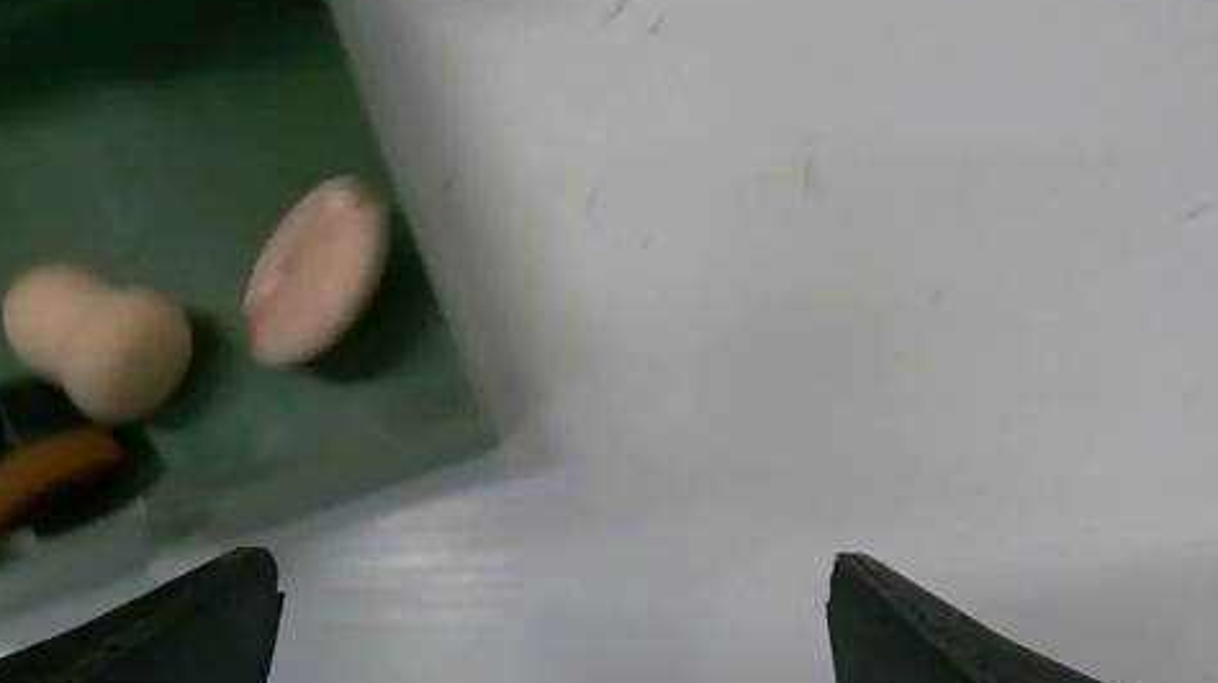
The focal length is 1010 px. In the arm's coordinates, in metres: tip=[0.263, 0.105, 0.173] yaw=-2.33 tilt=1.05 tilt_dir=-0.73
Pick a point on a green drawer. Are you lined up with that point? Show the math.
Green drawer: pixel (98, 80)
Spot straight below the gripper: (605, 603)
Error right in the picture ~ -0.168 m
Error up in the picture ~ 0.173 m
Picture right, in the arm's axes = (cos(yaw), sin(yaw)) = (cos(-2.33), sin(-2.33)) = (-0.688, -0.725)
Picture up, in the arm's axes = (-sin(yaw), cos(yaw)) = (0.725, -0.688)
Move = error right * picture right + error up * picture up = -0.168 * (-0.688, -0.725) + 0.173 * (0.725, -0.688) = (0.241, 0.003) m
Goal = tip + move = (0.263, 0.105) + (0.241, 0.003) = (0.504, 0.108) m
Distance to move = sqrt(0.241**2 + 0.003**2) = 0.241 m
Lined up (within 0.02 m)? 0.241 >= 0.02, so no
